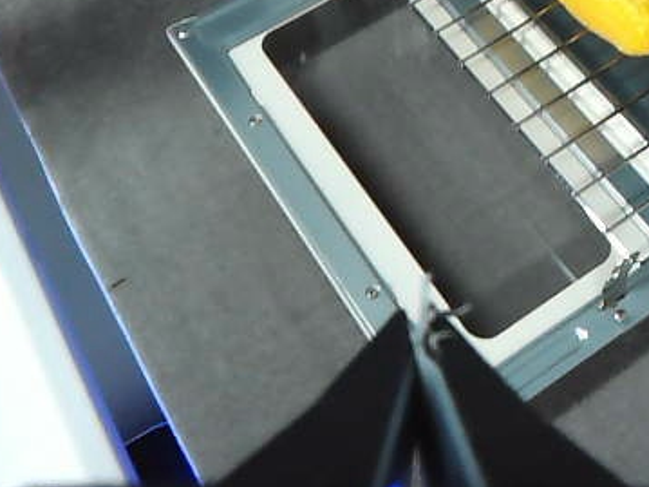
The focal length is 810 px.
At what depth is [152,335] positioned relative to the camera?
45.8cm

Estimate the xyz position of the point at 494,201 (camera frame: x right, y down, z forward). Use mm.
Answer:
(97, -23, 457)

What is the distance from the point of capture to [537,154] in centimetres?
46.1

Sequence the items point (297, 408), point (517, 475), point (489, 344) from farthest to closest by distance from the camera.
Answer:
point (297, 408) > point (489, 344) > point (517, 475)

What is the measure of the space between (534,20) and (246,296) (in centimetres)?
21.9

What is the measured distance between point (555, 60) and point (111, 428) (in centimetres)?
30.6

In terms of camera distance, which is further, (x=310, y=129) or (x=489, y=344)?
(x=310, y=129)

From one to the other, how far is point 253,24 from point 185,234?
0.136m

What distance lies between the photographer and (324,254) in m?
0.419

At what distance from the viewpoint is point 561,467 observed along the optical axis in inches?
3.26

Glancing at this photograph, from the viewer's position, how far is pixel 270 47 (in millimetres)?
502

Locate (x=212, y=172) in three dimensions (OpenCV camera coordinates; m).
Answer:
(-0.066, -0.042, 0.492)

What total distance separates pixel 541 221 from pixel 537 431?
37.3 cm

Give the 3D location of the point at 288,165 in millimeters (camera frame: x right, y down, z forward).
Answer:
(-20, -43, 449)

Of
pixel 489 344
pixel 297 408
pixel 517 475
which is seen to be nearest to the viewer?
pixel 517 475

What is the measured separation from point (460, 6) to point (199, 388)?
0.265 m

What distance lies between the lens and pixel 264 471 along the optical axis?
84mm

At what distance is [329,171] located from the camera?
0.440 metres

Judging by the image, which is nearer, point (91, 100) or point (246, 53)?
point (246, 53)

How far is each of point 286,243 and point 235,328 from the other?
0.054 meters

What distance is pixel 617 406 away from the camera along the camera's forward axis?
1.334ft

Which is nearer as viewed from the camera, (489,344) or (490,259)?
(489,344)

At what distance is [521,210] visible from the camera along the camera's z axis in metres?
0.453
